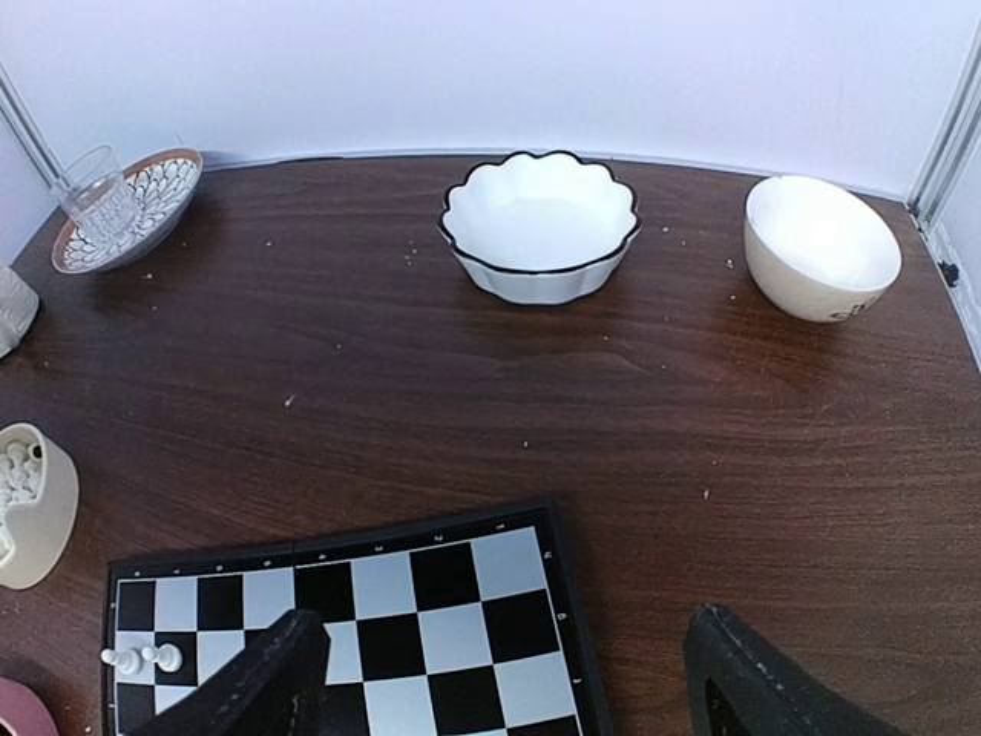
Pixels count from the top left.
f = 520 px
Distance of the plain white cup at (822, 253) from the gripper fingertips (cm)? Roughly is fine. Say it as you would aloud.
thirty-seven centimetres
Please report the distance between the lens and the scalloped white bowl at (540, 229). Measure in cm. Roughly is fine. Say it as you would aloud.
thirty-nine centimetres
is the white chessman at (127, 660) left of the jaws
yes
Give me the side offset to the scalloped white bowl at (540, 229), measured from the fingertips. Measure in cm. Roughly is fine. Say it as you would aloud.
three centimetres to the right
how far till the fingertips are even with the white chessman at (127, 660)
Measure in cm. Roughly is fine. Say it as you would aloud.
six centimetres
